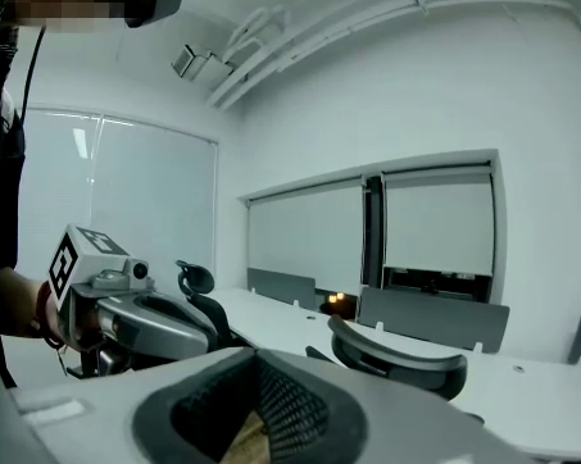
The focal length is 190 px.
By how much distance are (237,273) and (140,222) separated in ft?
3.800

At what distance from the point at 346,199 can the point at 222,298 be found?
133.7cm

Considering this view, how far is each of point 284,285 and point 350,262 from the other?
0.567 metres

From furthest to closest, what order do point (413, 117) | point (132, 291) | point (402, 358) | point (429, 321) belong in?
point (413, 117), point (429, 321), point (402, 358), point (132, 291)

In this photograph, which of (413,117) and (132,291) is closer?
(132,291)

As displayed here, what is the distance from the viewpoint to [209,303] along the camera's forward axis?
822mm

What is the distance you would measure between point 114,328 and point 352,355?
53.4 centimetres

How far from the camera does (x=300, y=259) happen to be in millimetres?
1717

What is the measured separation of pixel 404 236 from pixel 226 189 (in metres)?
1.727

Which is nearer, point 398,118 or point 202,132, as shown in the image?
point 398,118

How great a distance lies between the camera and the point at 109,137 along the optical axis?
3.673 feet

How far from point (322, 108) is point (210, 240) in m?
1.598

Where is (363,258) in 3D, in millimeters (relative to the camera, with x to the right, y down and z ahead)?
(532, 182, 1379)

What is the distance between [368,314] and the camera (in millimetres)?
1109

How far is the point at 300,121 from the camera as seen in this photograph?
5.384ft

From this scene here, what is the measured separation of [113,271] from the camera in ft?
0.459

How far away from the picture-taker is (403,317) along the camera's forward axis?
3.216 ft

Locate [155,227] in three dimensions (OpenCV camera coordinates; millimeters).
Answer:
(-1165, -62, 1435)

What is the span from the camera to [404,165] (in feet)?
3.955

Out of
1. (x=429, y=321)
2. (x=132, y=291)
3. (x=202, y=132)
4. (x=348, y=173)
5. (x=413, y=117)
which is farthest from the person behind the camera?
(x=202, y=132)

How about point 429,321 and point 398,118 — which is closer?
point 429,321

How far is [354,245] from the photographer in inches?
56.30

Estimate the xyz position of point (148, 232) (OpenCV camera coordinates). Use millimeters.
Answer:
(-1210, -18, 1381)
